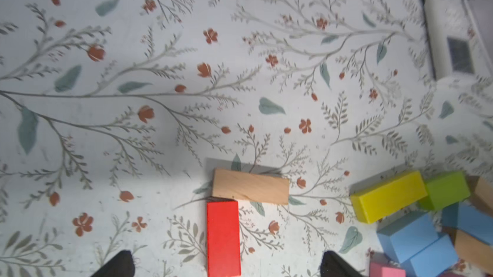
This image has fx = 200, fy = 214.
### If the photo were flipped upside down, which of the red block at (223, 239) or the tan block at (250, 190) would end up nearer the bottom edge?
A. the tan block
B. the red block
A

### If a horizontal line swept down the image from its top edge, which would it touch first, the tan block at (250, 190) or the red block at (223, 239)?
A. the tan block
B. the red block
A

